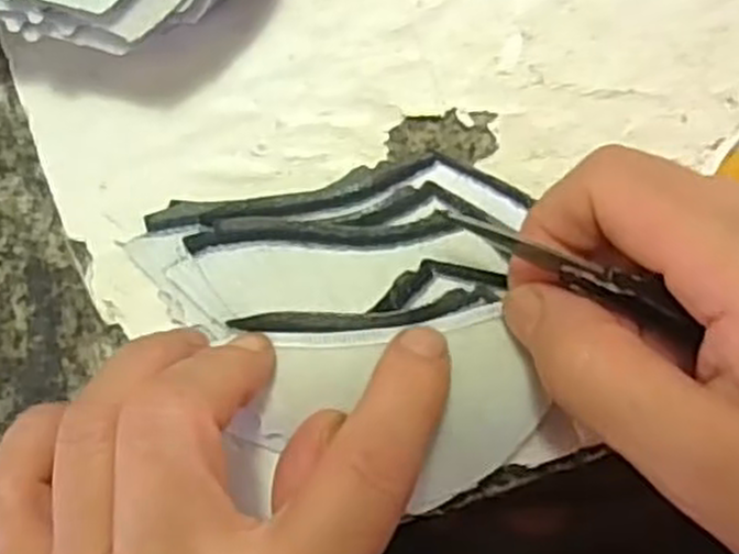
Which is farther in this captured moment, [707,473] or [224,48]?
[224,48]

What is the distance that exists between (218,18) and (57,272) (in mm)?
90

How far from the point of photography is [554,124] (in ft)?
0.809

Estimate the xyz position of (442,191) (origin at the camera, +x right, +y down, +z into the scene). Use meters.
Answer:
(0.020, -0.024, 0.240)

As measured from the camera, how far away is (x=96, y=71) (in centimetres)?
24.3

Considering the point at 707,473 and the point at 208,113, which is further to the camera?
the point at 208,113

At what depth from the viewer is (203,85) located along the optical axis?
24.4 cm

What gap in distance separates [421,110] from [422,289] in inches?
2.05

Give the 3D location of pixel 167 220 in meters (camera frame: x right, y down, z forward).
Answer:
(-0.059, -0.016, 0.241)

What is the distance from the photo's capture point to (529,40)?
0.244 metres

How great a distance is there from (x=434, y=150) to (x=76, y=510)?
134 mm

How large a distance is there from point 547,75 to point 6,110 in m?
0.160

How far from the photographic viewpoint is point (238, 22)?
0.789ft

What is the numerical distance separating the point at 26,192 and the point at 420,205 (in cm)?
11.7

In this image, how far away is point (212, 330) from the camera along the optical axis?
242 mm

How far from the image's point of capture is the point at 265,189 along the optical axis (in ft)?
0.809

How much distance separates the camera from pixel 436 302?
0.236 meters

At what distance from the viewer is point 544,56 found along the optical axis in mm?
245

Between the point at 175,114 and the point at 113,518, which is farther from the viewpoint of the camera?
the point at 175,114

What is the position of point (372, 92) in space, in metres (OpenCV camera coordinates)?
(0.000, -0.054, 0.245)

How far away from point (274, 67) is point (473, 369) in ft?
0.333
